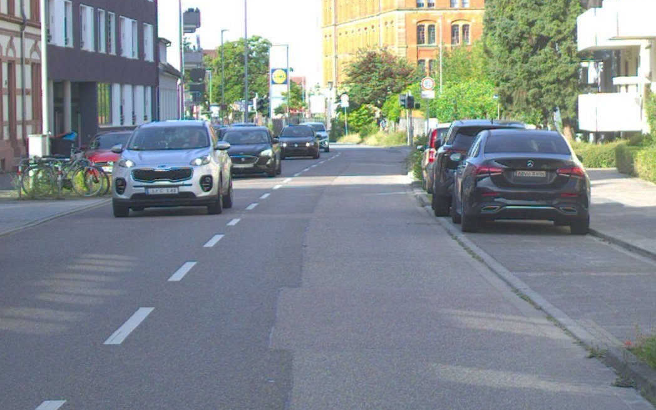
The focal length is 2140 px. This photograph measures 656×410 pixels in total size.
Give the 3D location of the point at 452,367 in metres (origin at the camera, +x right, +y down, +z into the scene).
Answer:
(0.78, 1.01, 13.44)

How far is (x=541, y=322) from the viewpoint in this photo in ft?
54.7

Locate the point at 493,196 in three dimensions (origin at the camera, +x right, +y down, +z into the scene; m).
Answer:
(2.26, -0.12, 29.18)

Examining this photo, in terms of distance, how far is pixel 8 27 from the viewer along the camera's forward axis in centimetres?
6387

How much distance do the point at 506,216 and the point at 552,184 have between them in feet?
2.52

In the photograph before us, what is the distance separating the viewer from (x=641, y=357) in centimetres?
1310

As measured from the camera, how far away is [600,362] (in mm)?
13780

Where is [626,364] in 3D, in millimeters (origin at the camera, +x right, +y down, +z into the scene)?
(1866, 992, 13413)

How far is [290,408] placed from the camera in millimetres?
11476

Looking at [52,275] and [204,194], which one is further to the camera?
[204,194]

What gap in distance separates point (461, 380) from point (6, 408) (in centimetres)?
277

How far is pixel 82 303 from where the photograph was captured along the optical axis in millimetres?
18477

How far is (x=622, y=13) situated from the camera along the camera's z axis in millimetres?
68882

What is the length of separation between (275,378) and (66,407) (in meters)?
1.71

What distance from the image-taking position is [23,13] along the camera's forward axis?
66.1 m

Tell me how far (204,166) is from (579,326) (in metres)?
20.9

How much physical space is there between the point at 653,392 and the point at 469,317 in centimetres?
469

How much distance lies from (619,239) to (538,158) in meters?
1.68

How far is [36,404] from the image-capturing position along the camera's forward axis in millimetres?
11870
